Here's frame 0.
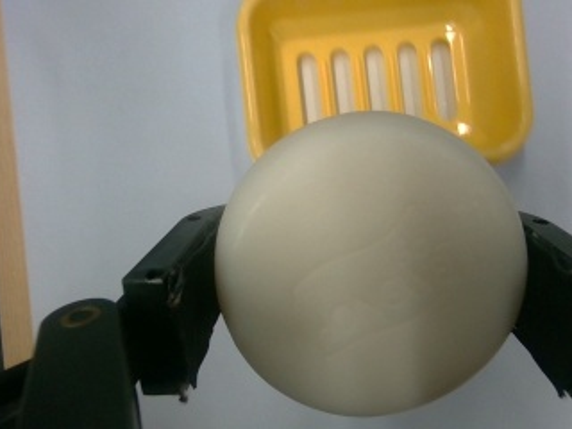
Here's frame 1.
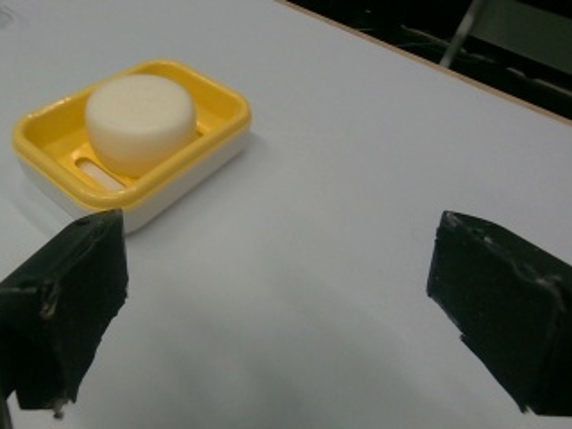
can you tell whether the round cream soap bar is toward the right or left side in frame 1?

left

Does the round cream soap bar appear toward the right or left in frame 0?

right

